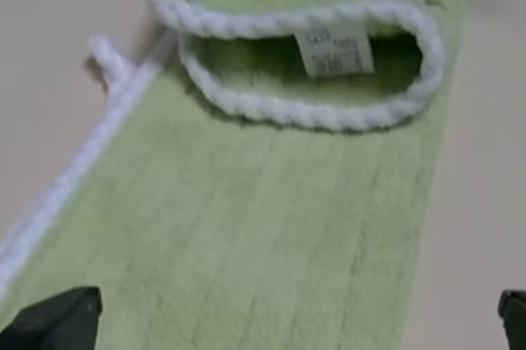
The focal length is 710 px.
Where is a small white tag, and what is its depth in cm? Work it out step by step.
Location: (335, 49)
Edges: (300, 53), (370, 47)
Span in the image = √((370 − 300)² + (53 − 47)²) = 70 px
True span ≈ 2.7 cm
Depth = focal length × true span ÷ span in the image = 710 × 2.7 ÷ 70 = 27.4 cm
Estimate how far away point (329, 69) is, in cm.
28.1
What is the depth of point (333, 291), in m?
0.225
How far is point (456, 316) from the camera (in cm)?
22.2
